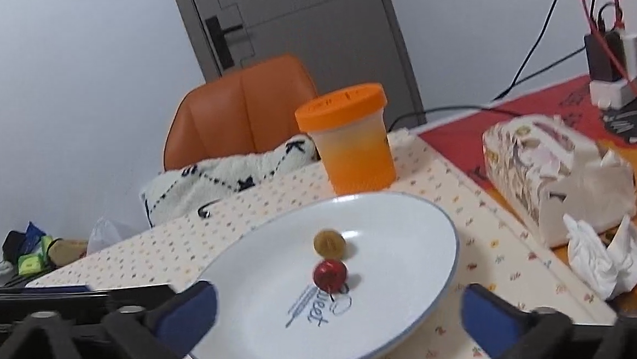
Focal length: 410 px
Query: To centre the tissue pack in the photo, should the tissue pack be slid left or right, as seen from the camera? Return JSON.
Result: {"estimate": "left"}
Query: Nudge the red berry a little rightward in the picture: are the tissue pack and the red berry then closer together or further apart? Return JSON.
Result: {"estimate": "closer together"}
